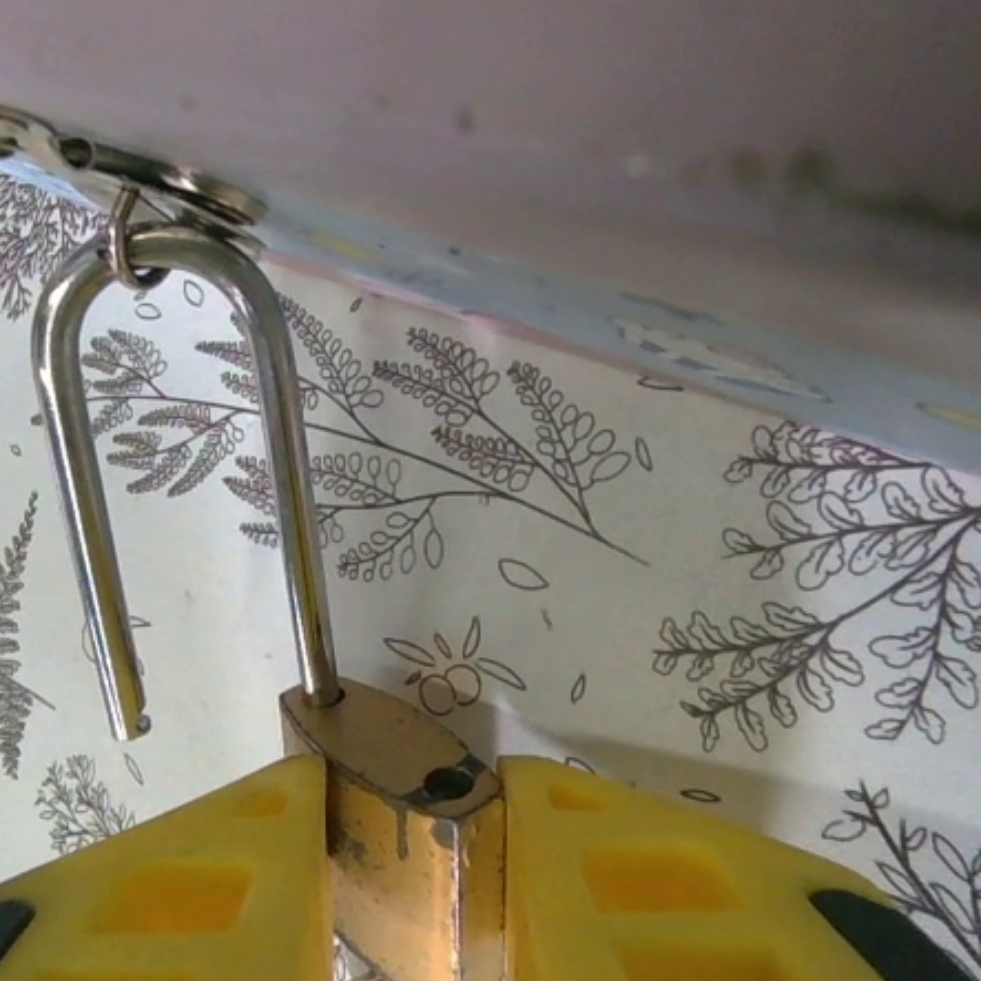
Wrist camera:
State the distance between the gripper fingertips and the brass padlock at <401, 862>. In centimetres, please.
0.9 cm
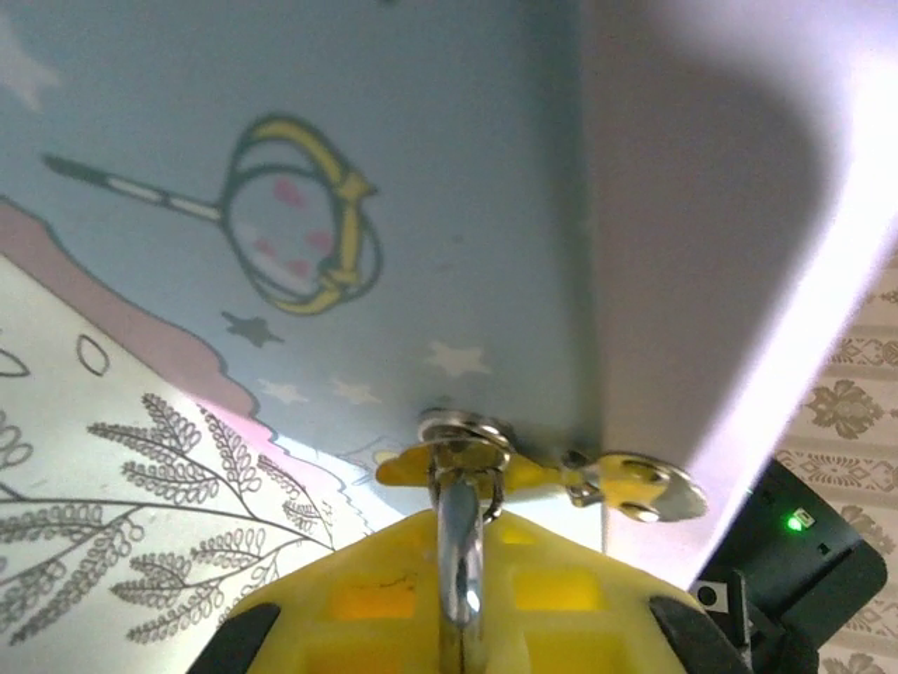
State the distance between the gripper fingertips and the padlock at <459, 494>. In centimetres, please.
2.8 cm
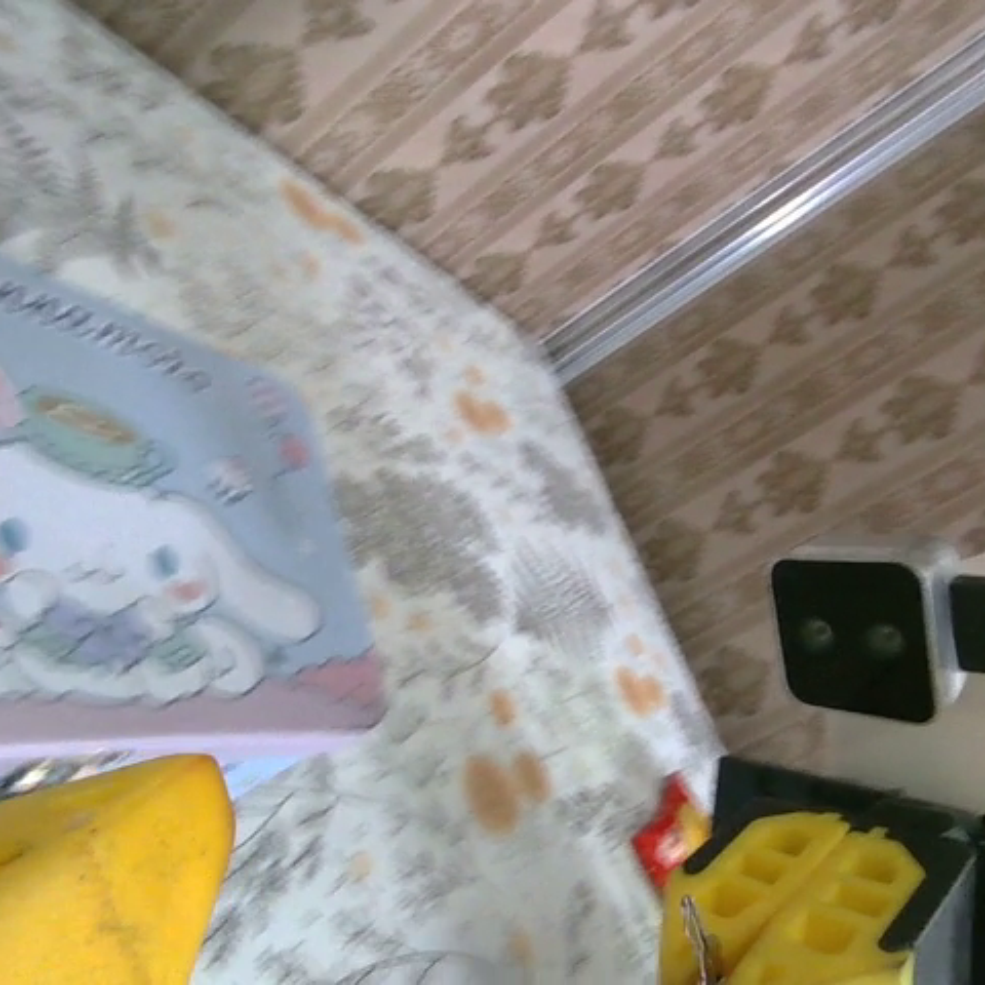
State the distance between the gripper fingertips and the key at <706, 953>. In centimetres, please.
6.8 cm
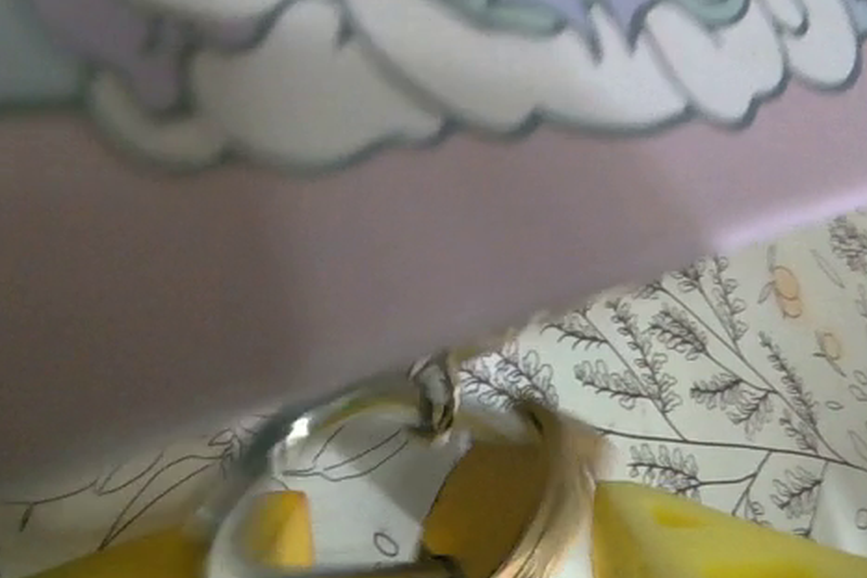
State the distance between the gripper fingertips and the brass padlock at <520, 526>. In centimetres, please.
1.2 cm
